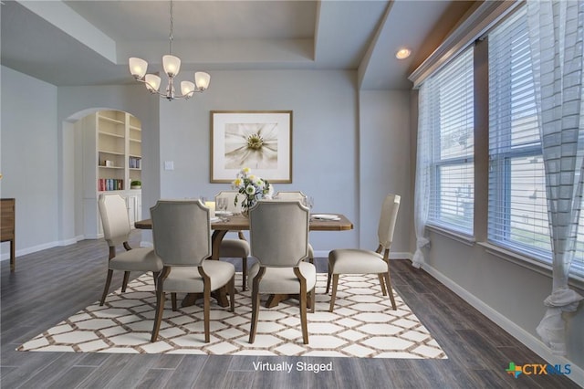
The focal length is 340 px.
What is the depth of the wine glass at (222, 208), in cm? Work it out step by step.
Opposite edges: (221, 197), (222, 221)
Real span: about 27.3 cm
Apparent span = sqrt((222 - 221)^2 + (221 - 197)^2) = 24 px
Distance = focal length * real span / apparent span = 340 * 27.3 / 24 = 386.8 cm
